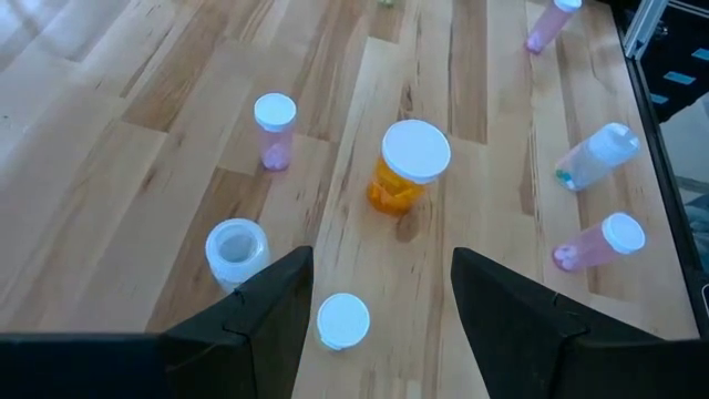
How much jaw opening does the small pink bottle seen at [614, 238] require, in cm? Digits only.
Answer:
2.5
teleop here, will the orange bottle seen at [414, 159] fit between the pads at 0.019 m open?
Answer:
No
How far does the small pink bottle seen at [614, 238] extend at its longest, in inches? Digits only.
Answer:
2.5
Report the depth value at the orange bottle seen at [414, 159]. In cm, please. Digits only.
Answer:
22.7
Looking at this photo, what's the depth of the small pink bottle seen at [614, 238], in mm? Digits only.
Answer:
236
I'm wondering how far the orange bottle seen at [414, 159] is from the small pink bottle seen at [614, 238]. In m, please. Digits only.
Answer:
0.144
